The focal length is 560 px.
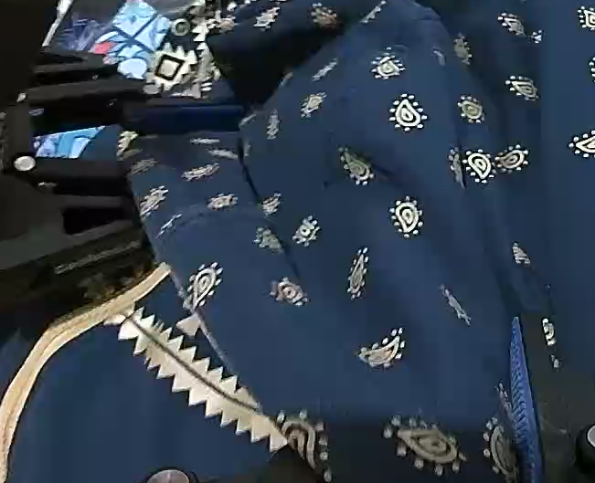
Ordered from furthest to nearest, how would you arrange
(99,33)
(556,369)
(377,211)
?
(99,33)
(377,211)
(556,369)

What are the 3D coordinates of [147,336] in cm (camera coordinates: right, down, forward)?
(-4.8, 2.9, 16.9)

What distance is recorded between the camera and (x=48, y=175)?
0.185m

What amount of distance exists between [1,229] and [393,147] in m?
0.124

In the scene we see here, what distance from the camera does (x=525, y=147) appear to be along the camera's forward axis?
135mm

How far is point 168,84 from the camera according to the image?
370 millimetres

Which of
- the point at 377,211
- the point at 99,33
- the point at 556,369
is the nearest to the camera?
the point at 556,369

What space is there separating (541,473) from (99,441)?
12.7cm

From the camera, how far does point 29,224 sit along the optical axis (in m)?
0.166

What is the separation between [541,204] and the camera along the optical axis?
128mm

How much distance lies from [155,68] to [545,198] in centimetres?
31.2

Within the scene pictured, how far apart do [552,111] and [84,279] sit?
16.5cm

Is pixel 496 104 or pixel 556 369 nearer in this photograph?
pixel 556 369

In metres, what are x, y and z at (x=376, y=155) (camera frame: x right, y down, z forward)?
(0.019, -0.021, 0.133)

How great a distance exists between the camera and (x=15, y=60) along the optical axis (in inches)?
5.14

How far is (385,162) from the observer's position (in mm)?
132

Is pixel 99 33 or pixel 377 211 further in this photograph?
pixel 99 33

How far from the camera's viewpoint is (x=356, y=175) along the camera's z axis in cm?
13.5

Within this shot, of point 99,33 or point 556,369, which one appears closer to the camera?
point 556,369

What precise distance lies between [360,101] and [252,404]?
0.081 meters

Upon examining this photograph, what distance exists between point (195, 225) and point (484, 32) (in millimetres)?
102

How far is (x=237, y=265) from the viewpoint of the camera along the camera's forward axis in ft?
0.413

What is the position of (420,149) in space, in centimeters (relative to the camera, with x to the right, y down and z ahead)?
(2.9, -2.2, 12.9)
